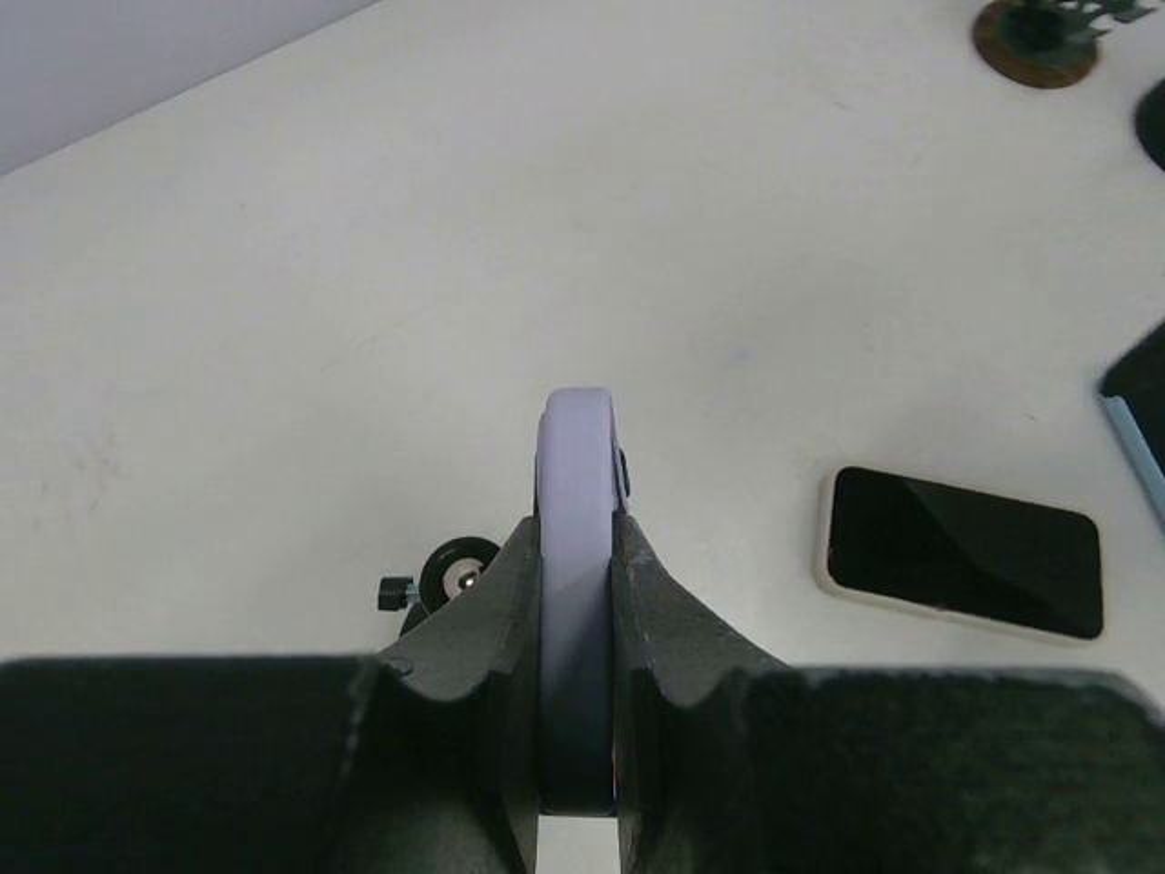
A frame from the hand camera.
Q1. If you measured the phone @ (923, 547) with a tape, what would you get along its longest side in mm? Number only.
A1. 145

Q2. Checking: how far is the phone @ (923, 547) from my camera right now in mm? Number only.
A2. 374

